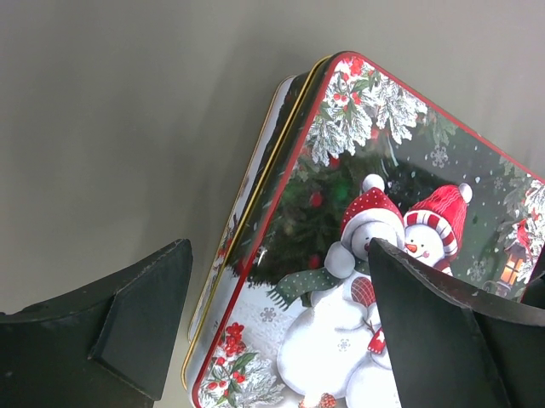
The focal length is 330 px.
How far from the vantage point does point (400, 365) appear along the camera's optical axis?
0.108m

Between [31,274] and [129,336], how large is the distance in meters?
0.090

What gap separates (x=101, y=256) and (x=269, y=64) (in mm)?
129

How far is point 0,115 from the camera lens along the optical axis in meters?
0.134

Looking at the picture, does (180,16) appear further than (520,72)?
No

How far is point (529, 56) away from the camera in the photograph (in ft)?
0.864

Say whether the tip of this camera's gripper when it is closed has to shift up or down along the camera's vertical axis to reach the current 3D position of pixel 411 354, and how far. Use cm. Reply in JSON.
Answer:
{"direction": "down", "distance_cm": 2.5}

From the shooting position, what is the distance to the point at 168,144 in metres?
0.163

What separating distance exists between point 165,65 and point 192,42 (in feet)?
0.057

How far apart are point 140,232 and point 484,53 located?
0.265 meters

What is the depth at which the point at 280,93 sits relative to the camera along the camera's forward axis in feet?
0.598

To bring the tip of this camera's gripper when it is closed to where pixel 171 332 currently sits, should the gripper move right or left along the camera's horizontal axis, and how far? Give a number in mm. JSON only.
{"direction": "left", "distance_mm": 40}

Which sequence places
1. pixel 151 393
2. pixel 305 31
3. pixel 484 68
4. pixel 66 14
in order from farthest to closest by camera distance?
pixel 484 68
pixel 305 31
pixel 66 14
pixel 151 393

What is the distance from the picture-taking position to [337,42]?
7.54 inches

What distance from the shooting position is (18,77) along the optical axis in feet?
0.444

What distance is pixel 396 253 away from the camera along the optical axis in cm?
11.9

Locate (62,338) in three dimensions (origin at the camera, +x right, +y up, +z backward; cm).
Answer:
(-4.1, -2.6, -6.3)

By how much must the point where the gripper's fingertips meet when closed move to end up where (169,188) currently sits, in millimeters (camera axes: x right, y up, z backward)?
(-54, 27, -17)

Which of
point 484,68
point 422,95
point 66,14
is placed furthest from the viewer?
point 484,68

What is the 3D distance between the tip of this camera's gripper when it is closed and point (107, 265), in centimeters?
8.4

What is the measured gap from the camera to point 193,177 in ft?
0.558

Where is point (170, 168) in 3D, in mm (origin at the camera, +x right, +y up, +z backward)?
(-53, 18, -165)

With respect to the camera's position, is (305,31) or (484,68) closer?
(305,31)

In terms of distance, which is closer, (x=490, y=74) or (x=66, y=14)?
(x=66, y=14)

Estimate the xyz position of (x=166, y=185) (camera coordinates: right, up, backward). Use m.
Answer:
(-0.055, 0.009, -0.165)

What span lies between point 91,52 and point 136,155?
1.89 inches

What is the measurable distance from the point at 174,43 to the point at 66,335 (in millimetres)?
138
